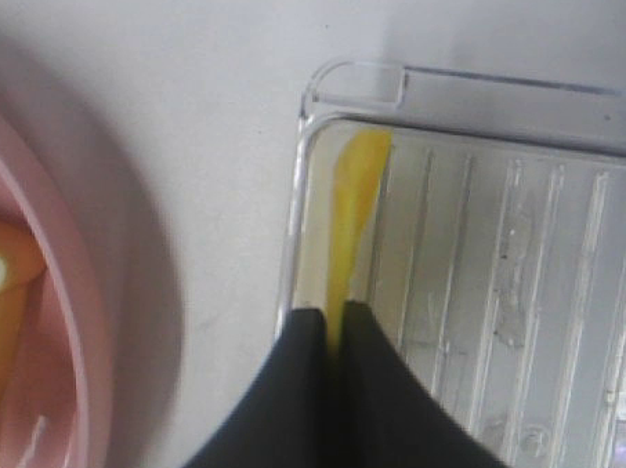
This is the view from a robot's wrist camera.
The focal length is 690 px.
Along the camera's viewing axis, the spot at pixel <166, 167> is 20 centimeters out.
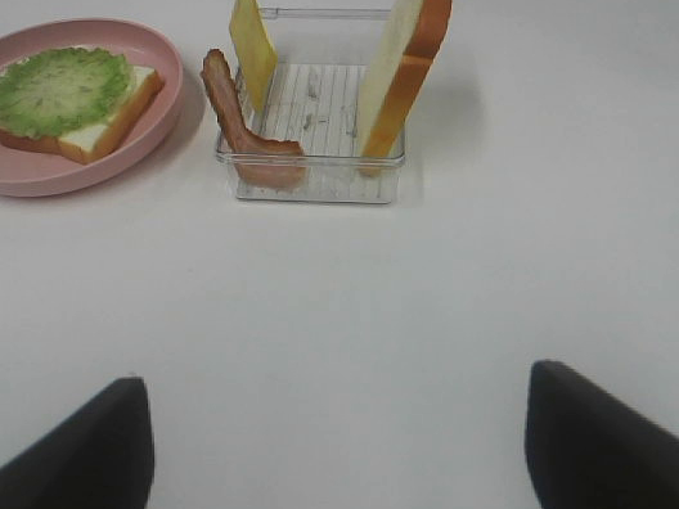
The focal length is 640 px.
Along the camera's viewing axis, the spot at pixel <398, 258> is 44 centimeters out.
